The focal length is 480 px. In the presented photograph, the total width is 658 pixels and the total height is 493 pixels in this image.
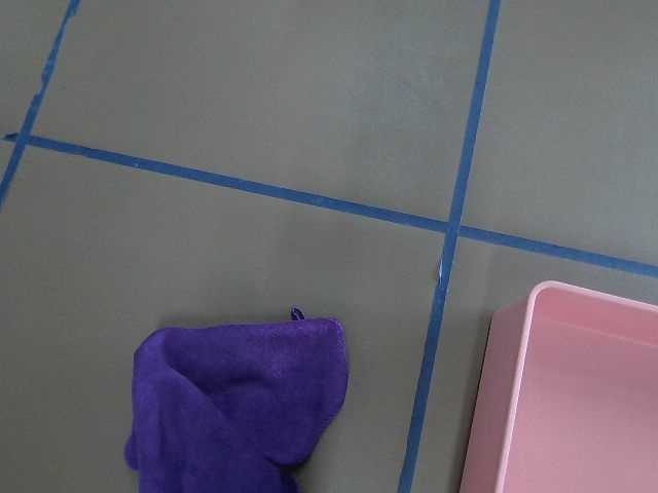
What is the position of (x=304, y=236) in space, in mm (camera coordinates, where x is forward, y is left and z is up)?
(417, 22, 7)

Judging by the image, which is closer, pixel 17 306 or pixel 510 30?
pixel 17 306

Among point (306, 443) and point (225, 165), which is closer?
point (306, 443)

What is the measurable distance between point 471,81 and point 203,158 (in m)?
0.258

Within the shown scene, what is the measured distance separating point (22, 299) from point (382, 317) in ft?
1.026

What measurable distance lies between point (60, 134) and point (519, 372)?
0.437m

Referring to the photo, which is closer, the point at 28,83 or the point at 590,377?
the point at 590,377

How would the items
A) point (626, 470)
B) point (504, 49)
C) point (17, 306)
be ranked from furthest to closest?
point (504, 49), point (17, 306), point (626, 470)

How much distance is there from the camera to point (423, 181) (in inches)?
16.67

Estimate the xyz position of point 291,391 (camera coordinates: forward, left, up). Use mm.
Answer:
(385, 31, -119)

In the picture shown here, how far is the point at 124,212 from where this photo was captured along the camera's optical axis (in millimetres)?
425

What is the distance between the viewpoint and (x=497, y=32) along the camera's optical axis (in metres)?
0.451

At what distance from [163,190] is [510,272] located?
0.313 m

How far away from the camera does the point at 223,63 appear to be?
45.2 centimetres

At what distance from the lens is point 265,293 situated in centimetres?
40.9

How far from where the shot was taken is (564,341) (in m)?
0.390

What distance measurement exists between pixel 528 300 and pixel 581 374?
132mm

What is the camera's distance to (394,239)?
414 millimetres

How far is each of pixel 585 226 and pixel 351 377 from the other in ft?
0.788

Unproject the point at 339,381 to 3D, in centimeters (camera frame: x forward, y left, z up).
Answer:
(38.5, -0.8, -11.1)

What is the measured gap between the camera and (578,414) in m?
0.378

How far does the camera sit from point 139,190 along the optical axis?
0.429 metres

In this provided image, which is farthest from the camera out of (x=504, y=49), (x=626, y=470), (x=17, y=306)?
(x=504, y=49)
